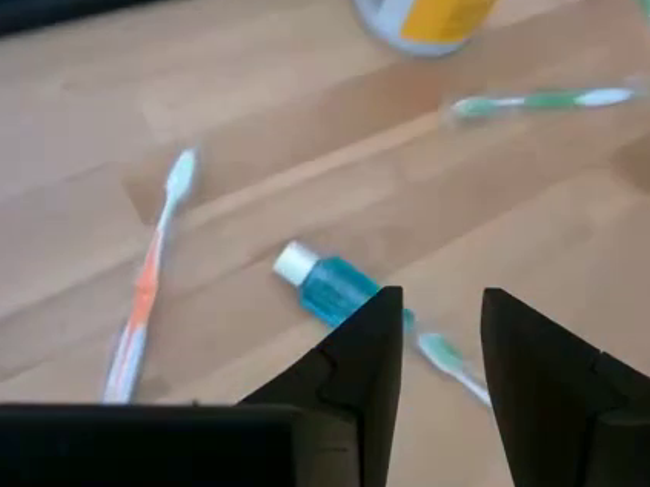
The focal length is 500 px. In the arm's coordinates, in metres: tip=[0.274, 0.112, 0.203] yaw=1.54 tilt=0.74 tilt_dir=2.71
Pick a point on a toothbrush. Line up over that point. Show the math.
Toothbrush: at (123, 371)
Spot straight below the gripper: (294, 360)
Gap right in the image: about -0.092 m
Gap up in the image: about -0.008 m
Image right, in the arm's axes = (cos(yaw), sin(yaw)) = (cos(1.54), sin(1.54)) = (0.031, 1.000)
Image up, in the arm's axes = (-sin(yaw), cos(yaw)) = (-1.000, 0.031)
Move = gap right * image right + gap up * image up = -0.092 * (0.031, 1.000) + (-0.008) * (-1.000, 0.031) = (0.005, -0.092) m
Target = tip + move = (0.274, 0.112) + (0.005, -0.092) = (0.279, 0.020) m
Length of the move = sqrt(0.005^2 + (-0.092)^2) = 0.092 m
Lined up before moving (within 0.02 m)? 0.092 >= 0.02, so no
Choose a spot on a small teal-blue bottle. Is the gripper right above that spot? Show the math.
Small teal-blue bottle: at (335, 288)
Spot straight below the gripper: (294, 360)
Gap right in the image: about 0.020 m
Gap up in the image: about 0.042 m
Image right, in the arm's axes = (cos(yaw), sin(yaw)) = (cos(1.54), sin(1.54)) = (0.031, 1.000)
Image up, in the arm's axes = (-sin(yaw), cos(yaw)) = (-1.000, 0.031)
Move = gap right * image right + gap up * image up = 0.020 * (0.031, 1.000) + 0.042 * (-1.000, 0.031) = (-0.041, 0.021) m
Target = tip + move = (0.274, 0.112) + (-0.041, 0.021) = (0.233, 0.133) m
Length of the move = sqrt((-0.041)^2 + 0.021^2) = 0.046 m
Lined up (within 0.02 m)? 0.046 >= 0.02, so no
